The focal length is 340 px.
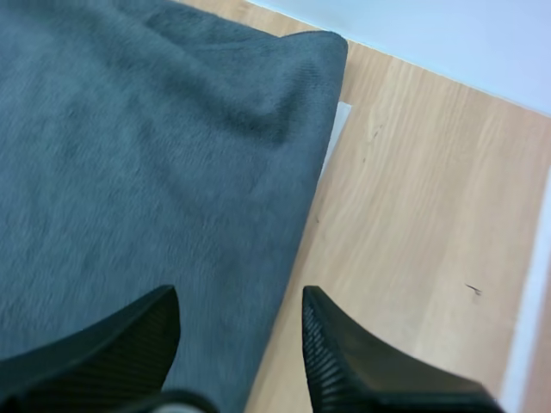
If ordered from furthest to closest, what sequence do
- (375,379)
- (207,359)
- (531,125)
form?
(531,125), (207,359), (375,379)

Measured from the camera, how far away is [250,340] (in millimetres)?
204

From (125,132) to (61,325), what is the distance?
13.5 centimetres

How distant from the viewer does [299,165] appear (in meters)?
0.24

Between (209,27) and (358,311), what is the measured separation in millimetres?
244

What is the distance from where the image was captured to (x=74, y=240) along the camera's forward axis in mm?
220

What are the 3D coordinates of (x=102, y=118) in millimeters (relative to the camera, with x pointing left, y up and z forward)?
(131, 68, 245)

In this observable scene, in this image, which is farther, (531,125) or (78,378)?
(531,125)

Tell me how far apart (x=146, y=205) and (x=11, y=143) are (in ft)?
0.37

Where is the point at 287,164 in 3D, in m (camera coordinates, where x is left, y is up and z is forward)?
(-0.006, 0.032, 0.237)

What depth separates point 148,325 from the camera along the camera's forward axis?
0.341 ft

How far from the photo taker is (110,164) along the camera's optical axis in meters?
0.23

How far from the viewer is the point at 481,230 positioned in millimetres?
227

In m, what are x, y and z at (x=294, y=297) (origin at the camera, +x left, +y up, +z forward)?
(-0.009, -0.056, 0.213)

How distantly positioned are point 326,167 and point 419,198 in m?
0.07

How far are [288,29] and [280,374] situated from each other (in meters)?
0.26

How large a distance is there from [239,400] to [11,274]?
0.17 m

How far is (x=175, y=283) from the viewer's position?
0.21 metres

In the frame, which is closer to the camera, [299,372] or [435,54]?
[299,372]

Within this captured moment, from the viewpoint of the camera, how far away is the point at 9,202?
0.23 m

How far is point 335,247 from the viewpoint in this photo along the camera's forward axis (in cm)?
22.3

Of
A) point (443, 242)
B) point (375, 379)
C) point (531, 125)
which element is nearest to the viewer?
point (375, 379)
